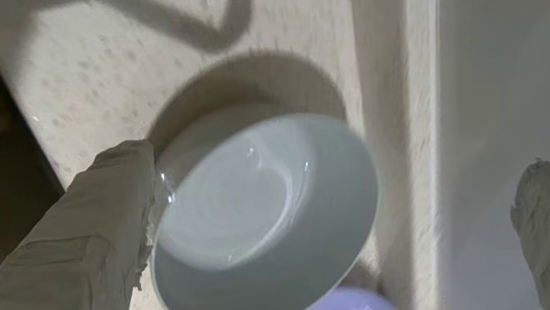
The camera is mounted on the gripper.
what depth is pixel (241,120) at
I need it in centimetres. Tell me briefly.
Pixel (241,120) appears at a camera distance of 25.4 cm.
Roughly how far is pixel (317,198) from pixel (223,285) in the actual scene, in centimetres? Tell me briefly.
Measured in 3D, the distance from pixel (317,198) to pixel (223,285) is 7.0 cm.
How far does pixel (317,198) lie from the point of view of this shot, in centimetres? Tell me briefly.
From the lens, pixel (317,198) is about 30.1 cm away.
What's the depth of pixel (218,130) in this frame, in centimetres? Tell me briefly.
The distance from the camera to pixel (218,130) is 25.0 cm.
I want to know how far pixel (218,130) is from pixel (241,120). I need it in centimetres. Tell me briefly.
The actual distance between pixel (218,130) and pixel (241,120) is close to 1.2 cm.
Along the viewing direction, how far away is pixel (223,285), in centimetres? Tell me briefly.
Pixel (223,285) is at a depth of 29.1 cm.
